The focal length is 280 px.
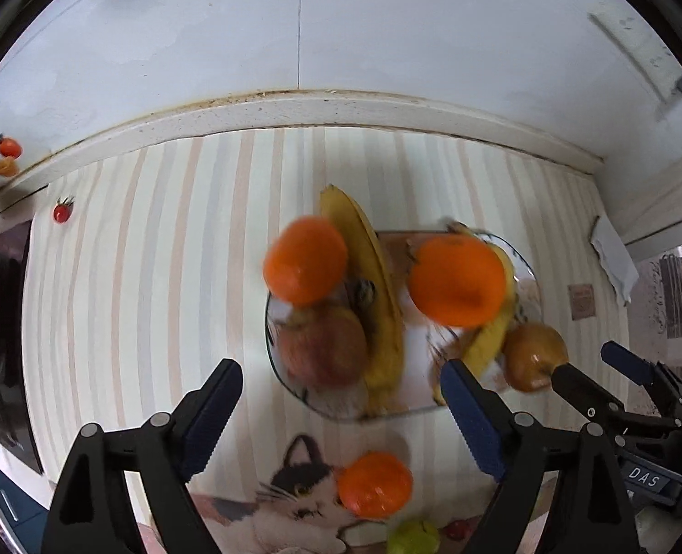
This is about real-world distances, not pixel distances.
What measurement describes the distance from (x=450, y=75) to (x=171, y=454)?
358 millimetres

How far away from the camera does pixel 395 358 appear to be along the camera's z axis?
0.670ft

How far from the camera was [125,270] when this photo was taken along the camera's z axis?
0.232 m

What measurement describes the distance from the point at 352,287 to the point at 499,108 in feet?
0.988

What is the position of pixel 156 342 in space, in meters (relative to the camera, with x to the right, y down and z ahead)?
(-0.177, 0.062, 0.222)

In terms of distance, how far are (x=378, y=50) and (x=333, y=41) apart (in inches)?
1.74

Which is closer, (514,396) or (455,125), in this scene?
(514,396)

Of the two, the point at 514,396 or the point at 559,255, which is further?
the point at 559,255

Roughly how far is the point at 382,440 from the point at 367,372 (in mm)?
82

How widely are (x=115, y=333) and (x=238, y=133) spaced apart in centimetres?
26.0

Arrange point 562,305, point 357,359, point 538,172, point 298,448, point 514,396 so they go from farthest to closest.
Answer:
point 538,172 → point 562,305 → point 514,396 → point 298,448 → point 357,359

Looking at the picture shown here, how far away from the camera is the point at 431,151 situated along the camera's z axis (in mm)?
302

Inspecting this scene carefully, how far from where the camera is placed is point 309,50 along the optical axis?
0.649 feet

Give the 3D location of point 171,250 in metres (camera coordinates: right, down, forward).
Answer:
(-0.170, -0.027, 0.243)

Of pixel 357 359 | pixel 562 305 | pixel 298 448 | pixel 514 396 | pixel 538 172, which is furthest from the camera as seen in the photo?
pixel 538 172

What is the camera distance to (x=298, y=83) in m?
0.242

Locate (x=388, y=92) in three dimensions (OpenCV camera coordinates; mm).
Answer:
(53, -206, 260)

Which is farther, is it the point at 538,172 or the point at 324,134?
the point at 538,172

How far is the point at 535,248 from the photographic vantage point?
292 mm

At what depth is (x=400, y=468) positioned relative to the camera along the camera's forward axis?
0.615 ft

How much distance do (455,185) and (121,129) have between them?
41.2 cm

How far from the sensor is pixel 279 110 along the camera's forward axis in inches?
10.37

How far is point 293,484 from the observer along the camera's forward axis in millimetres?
207
